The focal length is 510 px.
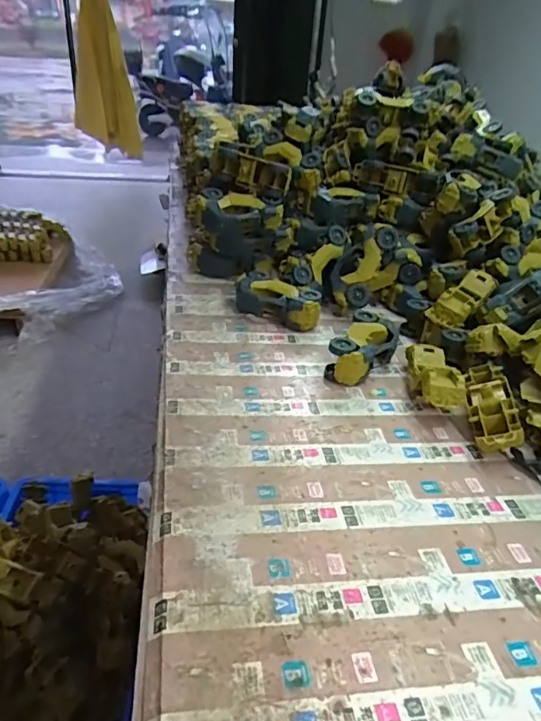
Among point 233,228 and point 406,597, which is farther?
point 233,228

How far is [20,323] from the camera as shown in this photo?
2.25 metres

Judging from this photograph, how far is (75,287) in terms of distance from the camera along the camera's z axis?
2645mm

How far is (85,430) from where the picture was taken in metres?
1.74

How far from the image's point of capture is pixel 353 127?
1101 millimetres

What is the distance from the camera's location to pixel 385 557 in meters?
0.49

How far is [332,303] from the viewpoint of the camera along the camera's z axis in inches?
38.59

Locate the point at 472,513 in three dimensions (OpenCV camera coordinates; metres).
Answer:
(0.220, 0.167, 0.552)

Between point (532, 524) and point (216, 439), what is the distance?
0.37m

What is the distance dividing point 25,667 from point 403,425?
2.362 feet

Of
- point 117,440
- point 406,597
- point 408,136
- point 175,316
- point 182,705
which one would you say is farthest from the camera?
point 117,440

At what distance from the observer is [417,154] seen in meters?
1.08

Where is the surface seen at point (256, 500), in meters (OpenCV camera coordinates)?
(-0.015, 0.151, 0.543)

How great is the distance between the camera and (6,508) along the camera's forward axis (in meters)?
1.27

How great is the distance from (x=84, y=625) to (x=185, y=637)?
1.966ft

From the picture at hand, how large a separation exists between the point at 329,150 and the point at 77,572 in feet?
3.36

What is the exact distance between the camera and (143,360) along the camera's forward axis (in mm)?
2084

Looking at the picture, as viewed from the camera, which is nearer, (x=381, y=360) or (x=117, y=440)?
(x=381, y=360)

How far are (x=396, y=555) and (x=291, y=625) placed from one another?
129mm

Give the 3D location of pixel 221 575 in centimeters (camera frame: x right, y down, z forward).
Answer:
(-4.5, 19.5, 46.0)

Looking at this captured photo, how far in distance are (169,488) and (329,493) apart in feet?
0.57

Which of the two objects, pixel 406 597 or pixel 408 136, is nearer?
pixel 406 597

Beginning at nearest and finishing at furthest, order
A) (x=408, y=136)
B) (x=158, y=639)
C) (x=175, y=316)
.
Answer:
(x=158, y=639) < (x=175, y=316) < (x=408, y=136)
